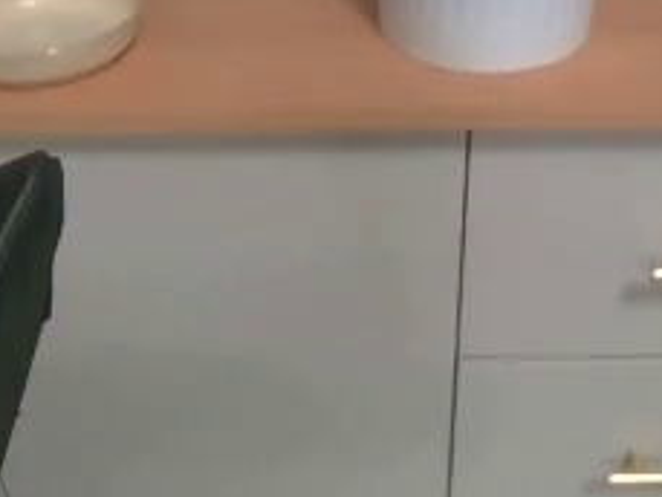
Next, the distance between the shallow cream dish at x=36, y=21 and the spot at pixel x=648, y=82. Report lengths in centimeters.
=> 40.8 centimeters
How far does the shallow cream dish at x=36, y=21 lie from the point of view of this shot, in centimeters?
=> 65.2 centimeters
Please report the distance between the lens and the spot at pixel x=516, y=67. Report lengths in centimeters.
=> 56.8 centimeters
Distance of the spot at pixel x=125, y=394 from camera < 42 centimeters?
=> no
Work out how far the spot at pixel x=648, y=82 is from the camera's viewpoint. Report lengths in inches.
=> 22.3 inches
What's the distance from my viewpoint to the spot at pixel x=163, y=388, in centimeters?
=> 74.2 centimeters
